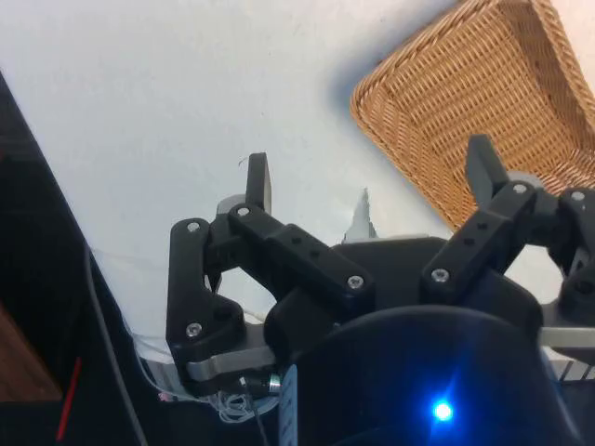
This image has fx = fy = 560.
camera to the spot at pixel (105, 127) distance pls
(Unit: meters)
0.630
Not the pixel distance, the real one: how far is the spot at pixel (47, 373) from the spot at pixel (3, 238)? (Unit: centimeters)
40.4
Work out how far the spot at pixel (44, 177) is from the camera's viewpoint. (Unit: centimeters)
149.2
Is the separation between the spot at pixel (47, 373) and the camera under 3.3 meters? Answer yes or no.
yes
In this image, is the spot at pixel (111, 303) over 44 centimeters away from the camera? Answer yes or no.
yes
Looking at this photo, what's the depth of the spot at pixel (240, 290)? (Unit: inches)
33.1
